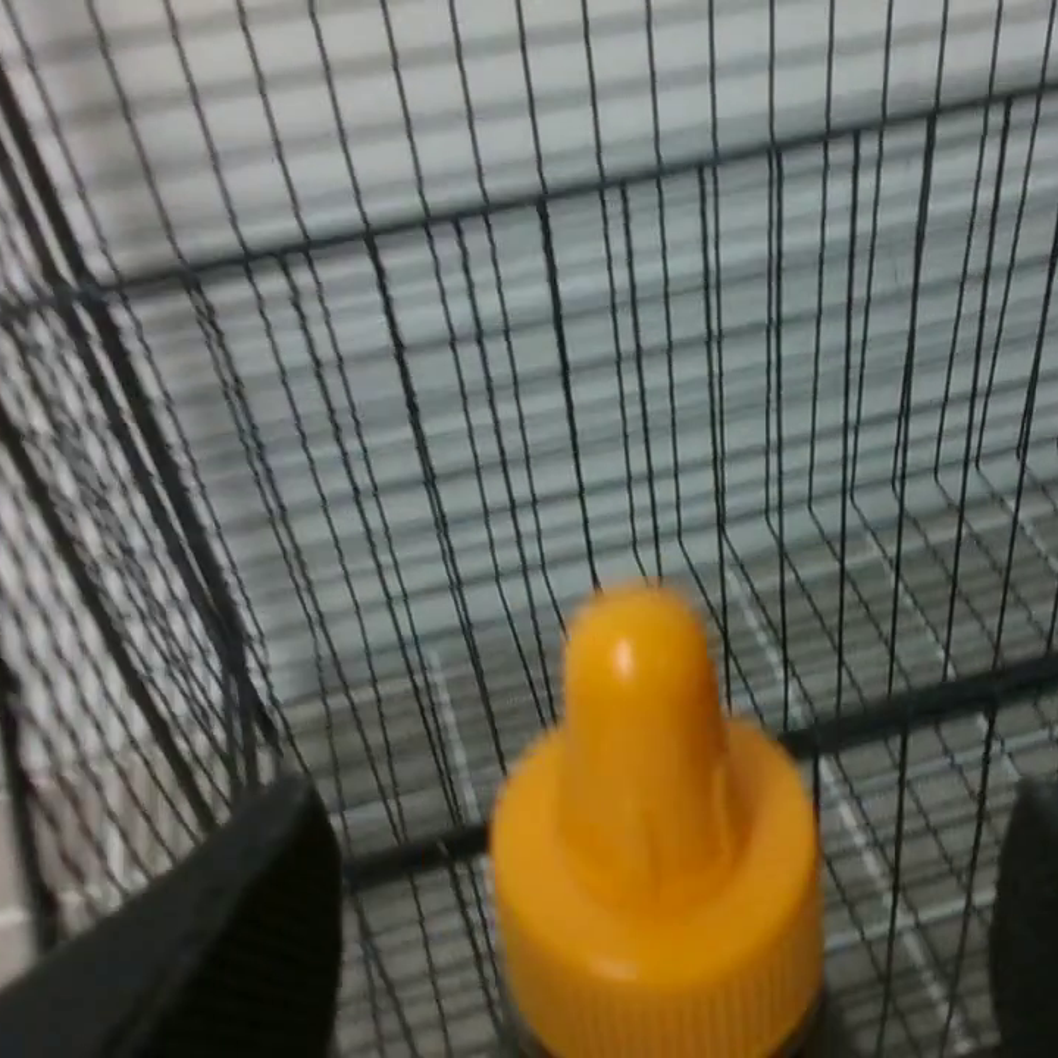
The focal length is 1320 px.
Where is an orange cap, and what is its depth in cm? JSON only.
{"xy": [651, 825], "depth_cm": 11.2}
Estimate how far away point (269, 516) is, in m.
0.336
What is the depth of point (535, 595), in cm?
39.1
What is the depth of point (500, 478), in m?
0.354
